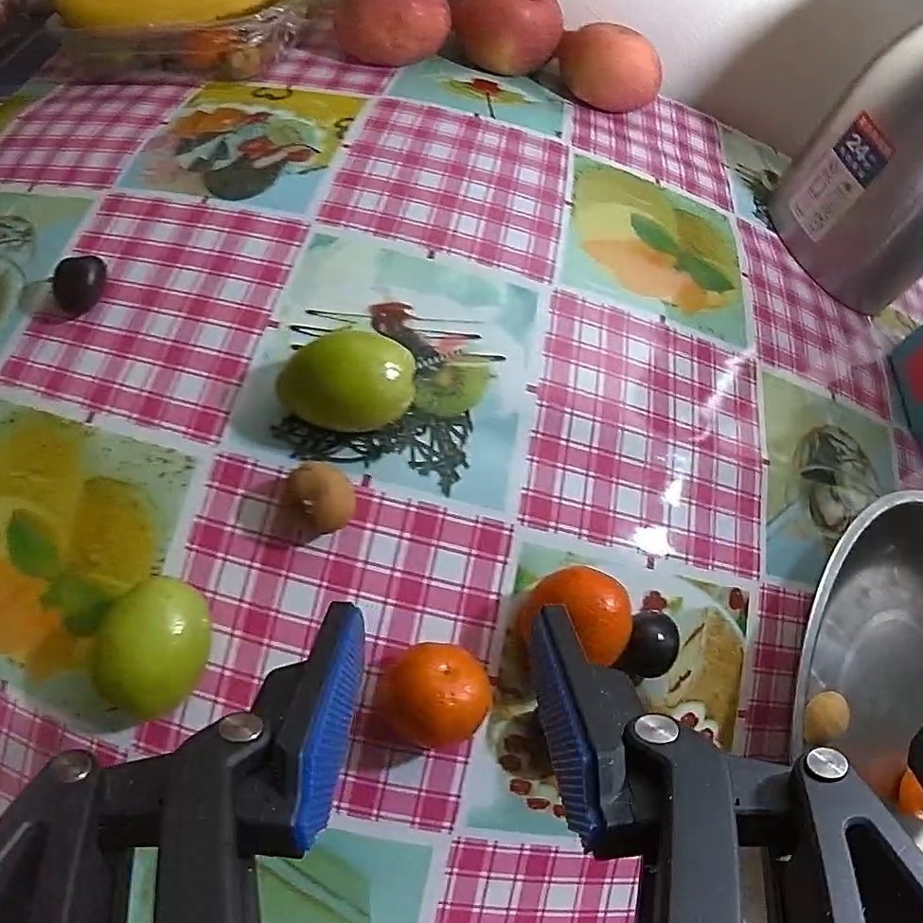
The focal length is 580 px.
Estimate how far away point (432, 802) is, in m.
0.186
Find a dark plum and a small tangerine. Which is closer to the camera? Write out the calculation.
Dark plum: at (654, 642), depth: about 20.0 cm
Small tangerine: at (438, 694), depth: about 17.3 cm
Depths: 17.3 < 20.0
Answer: small tangerine
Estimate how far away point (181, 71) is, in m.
0.293
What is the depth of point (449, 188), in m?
0.285
